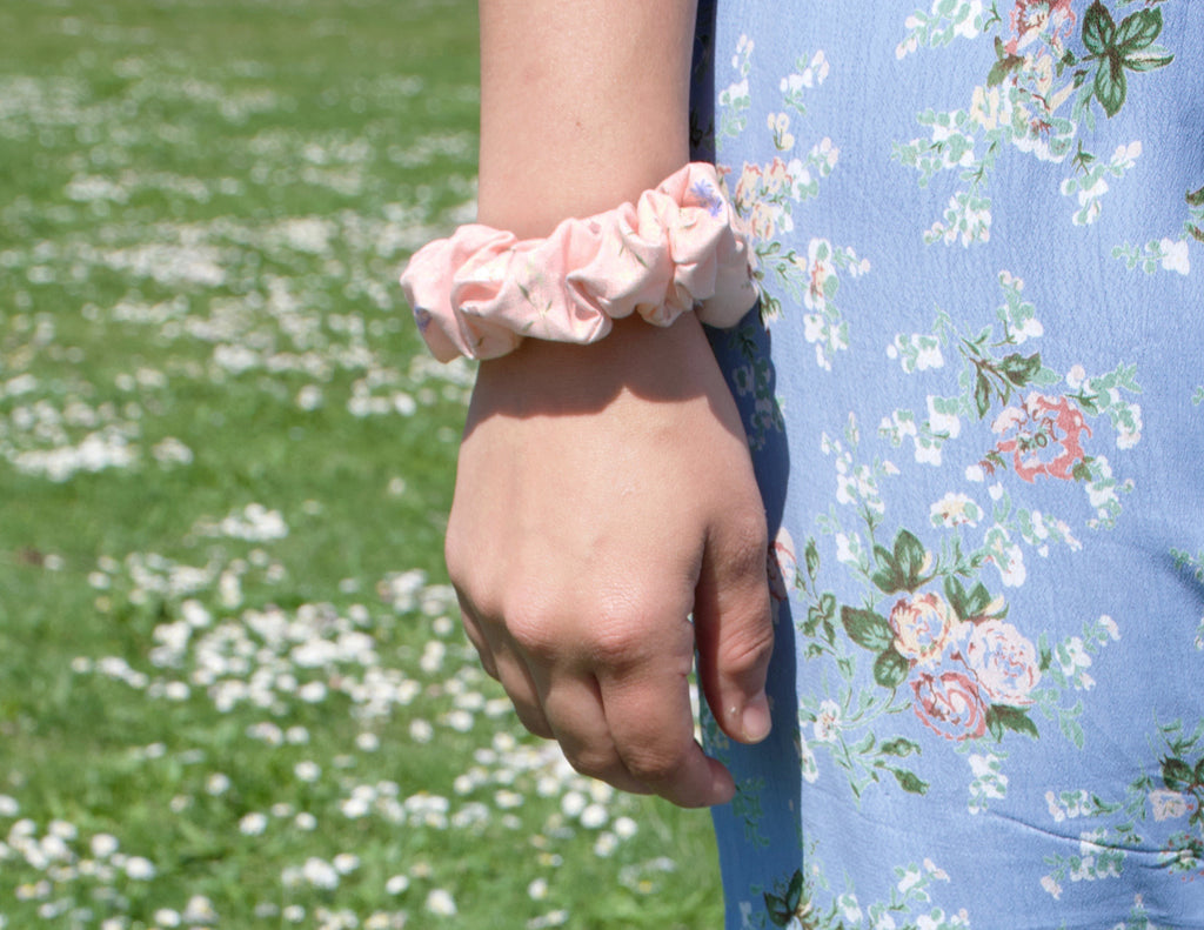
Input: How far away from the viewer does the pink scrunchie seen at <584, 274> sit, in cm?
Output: 48.6
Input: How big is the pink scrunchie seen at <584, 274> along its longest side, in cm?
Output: 9.0
